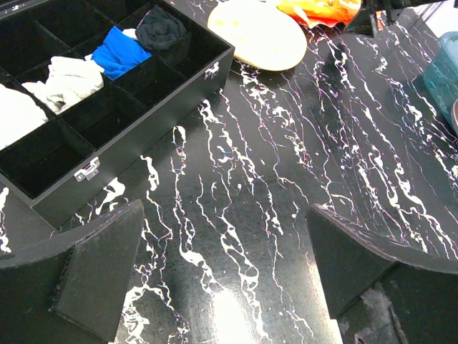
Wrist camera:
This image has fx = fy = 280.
The lateral offset of the cloth at column 119, row 54 from the gripper fingertips is 158 mm left.
Centering the tool tip on the white garment at column 75, row 78 calls for a sideways translation of 199 mm left.
Distance from the fingertips to the black box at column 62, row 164: 298 mm.
The range from the camera to the white garment at column 75, row 78 is 356 mm.
